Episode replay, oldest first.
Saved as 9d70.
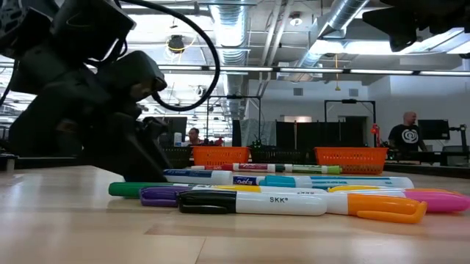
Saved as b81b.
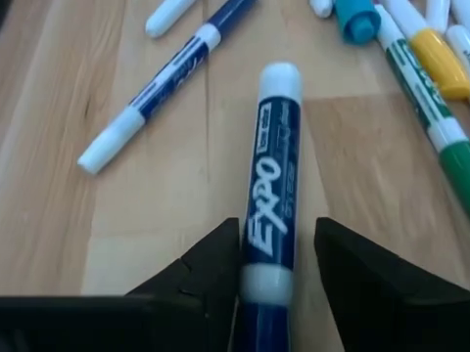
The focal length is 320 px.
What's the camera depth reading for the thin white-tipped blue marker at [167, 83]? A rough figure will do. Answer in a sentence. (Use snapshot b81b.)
Relative to the camera, the thin white-tipped blue marker at [167, 83] sits at a depth of 0.14 meters.
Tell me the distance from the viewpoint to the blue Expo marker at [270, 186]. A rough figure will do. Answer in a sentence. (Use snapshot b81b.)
The estimated depth of the blue Expo marker at [270, 186] from the camera is 0.10 meters.
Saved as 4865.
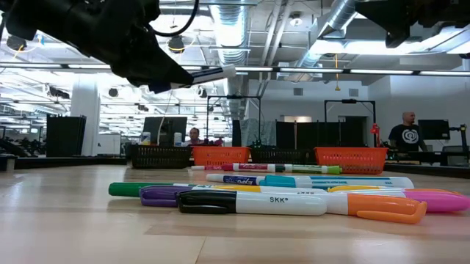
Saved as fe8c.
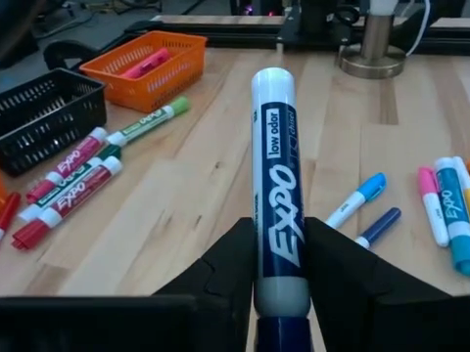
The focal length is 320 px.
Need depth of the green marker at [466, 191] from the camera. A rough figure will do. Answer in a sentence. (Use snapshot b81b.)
The depth of the green marker at [466, 191] is 0.11 meters.
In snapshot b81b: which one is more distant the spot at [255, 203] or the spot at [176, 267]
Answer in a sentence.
Between the spot at [176, 267] and the spot at [255, 203], the one that lies farther from the camera is the spot at [255, 203].
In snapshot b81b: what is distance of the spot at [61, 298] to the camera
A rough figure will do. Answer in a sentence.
Measured from the camera, the spot at [61, 298] is 0.04 meters away.
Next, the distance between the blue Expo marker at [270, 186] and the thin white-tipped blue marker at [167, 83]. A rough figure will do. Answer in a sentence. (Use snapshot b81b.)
The distance from the blue Expo marker at [270, 186] to the thin white-tipped blue marker at [167, 83] is 0.07 meters.
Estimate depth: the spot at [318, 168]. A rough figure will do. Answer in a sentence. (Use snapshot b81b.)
The distance from the camera to the spot at [318, 168] is 0.12 meters.
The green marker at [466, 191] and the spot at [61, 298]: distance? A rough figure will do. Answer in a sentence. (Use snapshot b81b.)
As the crow flies, the green marker at [466, 191] to the spot at [61, 298] is 0.13 meters.
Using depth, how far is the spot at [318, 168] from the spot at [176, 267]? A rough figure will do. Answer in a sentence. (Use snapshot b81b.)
Measured point to point, the spot at [318, 168] and the spot at [176, 267] are 0.07 meters apart.
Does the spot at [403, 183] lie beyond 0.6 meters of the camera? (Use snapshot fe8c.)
no
